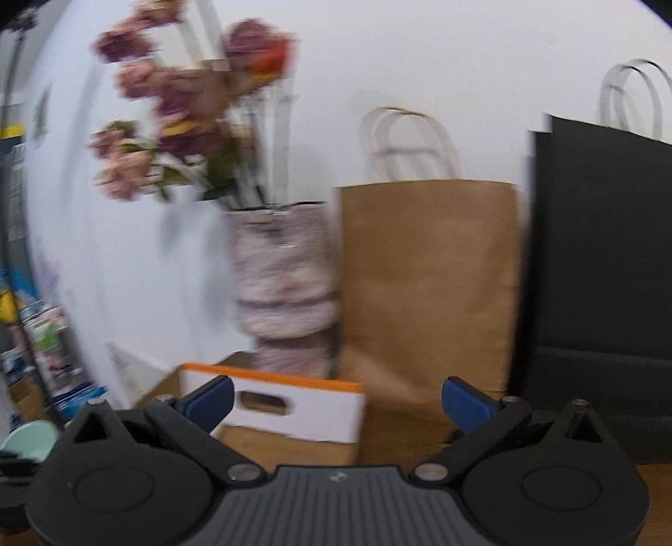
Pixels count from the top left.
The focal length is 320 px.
Input: In this picture, how far from the camera is the brown paper bag @ (429, 285)?
A. 88.0 centimeters B. 53.1 centimeters C. 32.0 centimeters
Output: C.
Input: Work out how far the point at (570, 354) is from the brown paper bag @ (429, 285).
A. 16.0 centimeters B. 9.1 centimeters
Output: A.
Input: Quick check: how far is the black bag @ (609, 250) from the point at (203, 320)?
A. 30.9 centimeters B. 66.0 centimeters
Output: B.
Input: Judging by depth only, is the black bag @ (609, 250) nearer to the viewer than the point at (82, 383)?
A. No B. Yes
Output: B.
Input: How far are the point at (82, 383) and the point at (420, 537) from each other?
A. 55.2 centimeters B. 182.8 centimeters C. 332.6 centimeters D. 100.5 centimeters
Output: B.
Input: the camera and the point at (402, 312) more than 20 centimeters apart?
A. Yes B. No
Output: A.
Input: Nearer to camera: the point at (203, 320), or the point at (485, 288)?
A. the point at (485, 288) B. the point at (203, 320)
Output: A.
